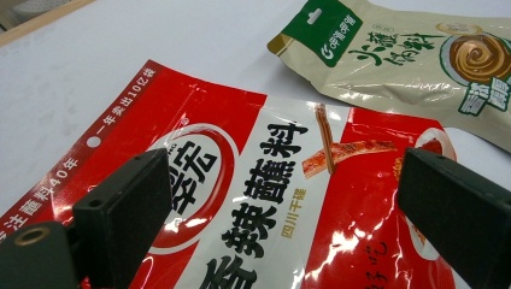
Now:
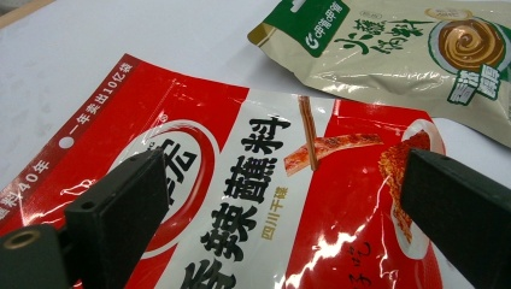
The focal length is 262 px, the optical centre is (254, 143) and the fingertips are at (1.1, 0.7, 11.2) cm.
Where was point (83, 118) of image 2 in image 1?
[109, 119]
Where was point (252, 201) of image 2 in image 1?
[271, 202]
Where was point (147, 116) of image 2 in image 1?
[169, 119]
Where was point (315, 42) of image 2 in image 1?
[330, 52]
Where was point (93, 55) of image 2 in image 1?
[117, 60]
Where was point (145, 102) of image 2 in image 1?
[167, 106]
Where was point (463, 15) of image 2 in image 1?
[473, 30]
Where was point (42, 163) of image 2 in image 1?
[71, 160]
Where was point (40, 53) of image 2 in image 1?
[66, 57]
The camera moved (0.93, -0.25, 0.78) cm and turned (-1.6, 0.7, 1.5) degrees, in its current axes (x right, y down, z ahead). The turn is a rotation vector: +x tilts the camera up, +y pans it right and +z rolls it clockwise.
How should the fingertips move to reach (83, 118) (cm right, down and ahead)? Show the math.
Same point in image 1: (109, 119)
Lens distortion: small
With the camera's turn undone = (109, 119) rotated by (1.6, -0.7, -1.5) degrees = (104, 115)
Shift in x = 104 - 83 = 21 px
Pixels from centre = 104 - 254 = -150 px
Depth = (focal length * move right - pixels from centre * move ahead) / shift = (262 * 0.93 - (-150) * 0.78) / 21 = (243.66 - (-117)) / 21 = 360.66 / 21 = 17.2 cm
Right of the camera = (x - centre x) * depth / focal length = (83 - 254) * 17.2 / 262 = -11.2 cm
Down from the camera = (y - centre y) * depth / focal length = (118 - 143) * 17.2 / 262 = -1.6 cm
Offset = (right, down, depth) - fingertips = (-11.2, -1.6, 17.2) - (1.1, 0.7, 11.2) = (-12.3, -2.3, 6.0) cm
Between the fingers? no
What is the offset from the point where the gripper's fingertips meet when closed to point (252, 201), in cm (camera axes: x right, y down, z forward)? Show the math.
Same point in image 1: (271, 202)
Lens distortion: small
With the camera's turn undone = (271, 202) rotated by (1.6, -0.7, -1.5) degrees = (269, 194)
Shift in x = 269 - 252 = 17 px
Pixels from centre = 269 - 254 = 15 px
Depth = (focal length * move right - pixels from centre * move ahead) / shift = (262 * 0.93 - 15 * 0.78) / 17 = (243.66 - 11.7) / 17 = 231.96 / 17 = 13.6 cm
Right of the camera = (x - centre x) * depth / focal length = (252 - 254) * 13.6 / 262 = -0.1 cm
Down from the camera = (y - centre y) * depth / focal length = (201 - 143) * 13.6 / 262 = 3.0 cm
Offset = (right, down, depth) - fingertips = (-0.1, 3.0, 13.6) - (1.1, 0.7, 11.2) = (-1.2, 2.3, 2.4) cm
Between the fingers? no
